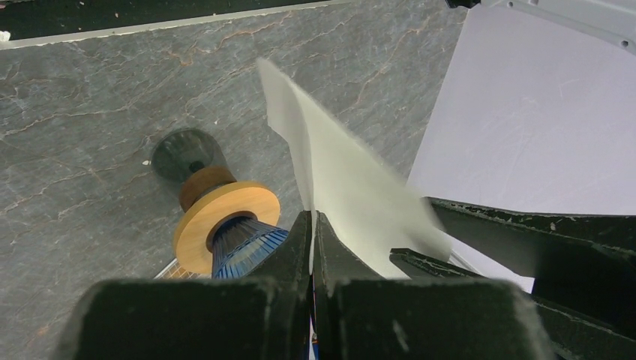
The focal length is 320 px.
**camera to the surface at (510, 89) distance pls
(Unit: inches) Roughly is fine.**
Approx. 27 inches

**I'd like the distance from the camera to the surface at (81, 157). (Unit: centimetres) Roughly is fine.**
Approx. 34 centimetres

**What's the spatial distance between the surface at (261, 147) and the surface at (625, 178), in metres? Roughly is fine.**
Approx. 0.65 metres

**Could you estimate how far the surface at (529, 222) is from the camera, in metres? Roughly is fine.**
Approx. 0.12 metres

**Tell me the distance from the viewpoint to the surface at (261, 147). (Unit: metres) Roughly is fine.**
Approx. 0.50 metres

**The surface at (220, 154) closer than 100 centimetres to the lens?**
Yes

